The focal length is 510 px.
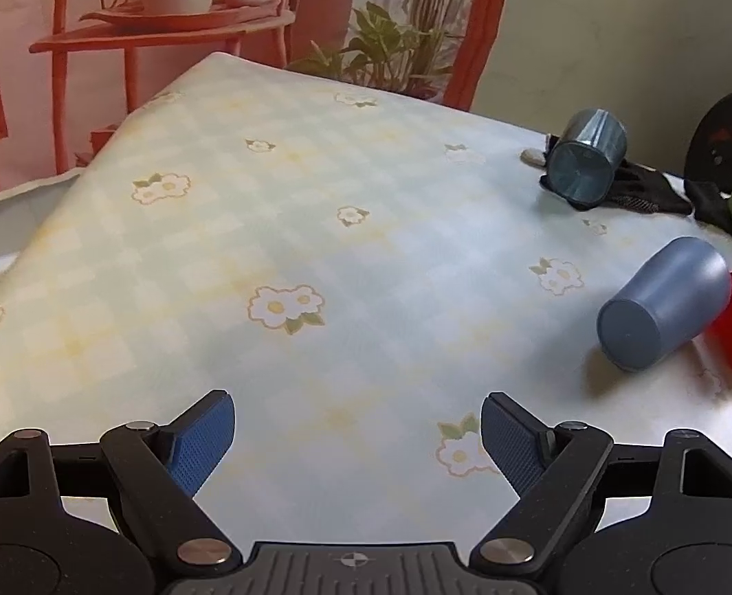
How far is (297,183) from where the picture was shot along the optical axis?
1.256ft

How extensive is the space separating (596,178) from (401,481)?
0.32 metres

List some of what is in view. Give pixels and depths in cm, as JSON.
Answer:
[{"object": "table", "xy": [228, 255], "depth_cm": 31.7}]

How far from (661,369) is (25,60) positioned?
88.0 cm

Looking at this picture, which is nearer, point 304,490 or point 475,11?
point 304,490

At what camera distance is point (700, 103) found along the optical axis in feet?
4.23

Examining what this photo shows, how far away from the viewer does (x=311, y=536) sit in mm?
210

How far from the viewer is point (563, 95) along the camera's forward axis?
1346 millimetres

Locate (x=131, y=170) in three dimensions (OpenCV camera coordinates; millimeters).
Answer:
(-181, -98, 360)

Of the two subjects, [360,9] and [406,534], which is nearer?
[406,534]

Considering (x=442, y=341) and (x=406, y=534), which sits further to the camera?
(x=442, y=341)

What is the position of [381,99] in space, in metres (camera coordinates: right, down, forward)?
(0.017, -0.210, 0.518)

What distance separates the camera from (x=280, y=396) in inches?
10.08

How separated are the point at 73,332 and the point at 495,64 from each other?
134.5cm

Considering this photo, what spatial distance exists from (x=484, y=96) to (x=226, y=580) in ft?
4.90

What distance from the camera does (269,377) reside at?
0.26 meters

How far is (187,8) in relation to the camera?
2.264 feet

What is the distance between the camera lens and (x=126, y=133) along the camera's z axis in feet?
1.31
